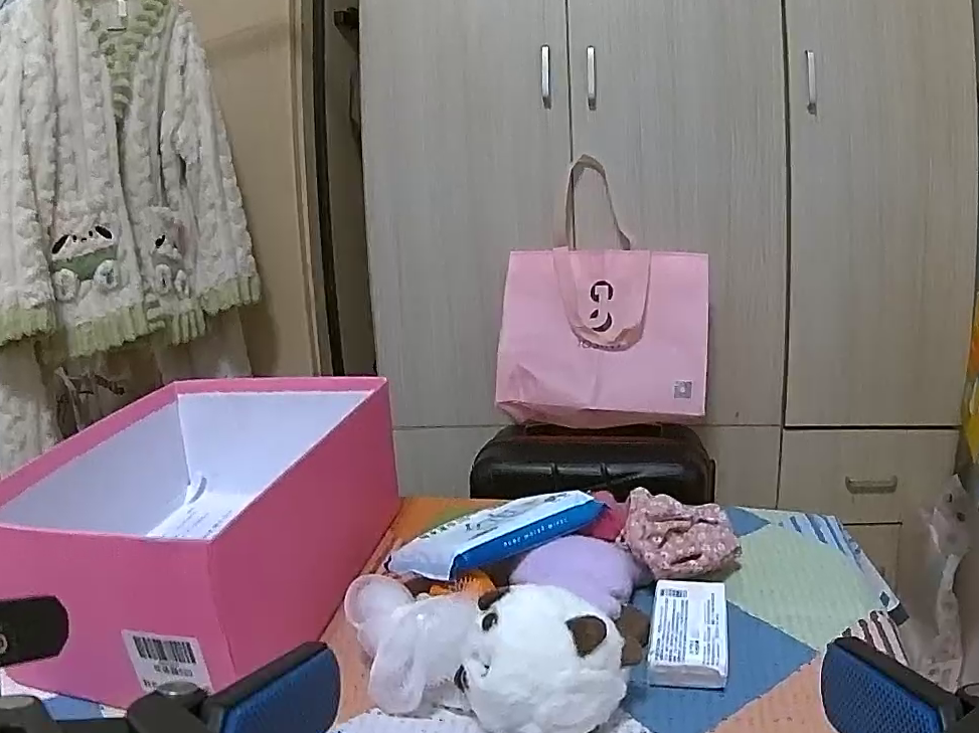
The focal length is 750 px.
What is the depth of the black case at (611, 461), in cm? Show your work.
Physical span ≈ 36.1 cm
Endpoints: (475, 458), (715, 465)
Apparent span = √((715 − 475)² + (465 − 458)²) = 240 px
Depth = focal length × physical span / apparent span = 750 × 36.1 / 240 = 112.8 cm
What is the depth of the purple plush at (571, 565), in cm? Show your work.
Physical span ≈ 6.5 cm
Endpoints: (531, 552), (633, 587)
Apparent span = √((633 − 531)² + (587 − 552)²) = 108 px
Depth = focal length × physical span / apparent span = 750 × 6.5 / 108 = 45.1 cm
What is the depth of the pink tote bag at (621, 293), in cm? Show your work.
Physical span ≈ 31.5 cm
Endpoints: (505, 288), (709, 297)
Apparent span = √((709 − 505)² + (297 − 288)²) = 204 px
Depth = focal length × physical span / apparent span = 750 × 31.5 / 204 = 115.8 cm
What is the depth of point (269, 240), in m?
1.319
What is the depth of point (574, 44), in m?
1.066
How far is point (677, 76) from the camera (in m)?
1.076
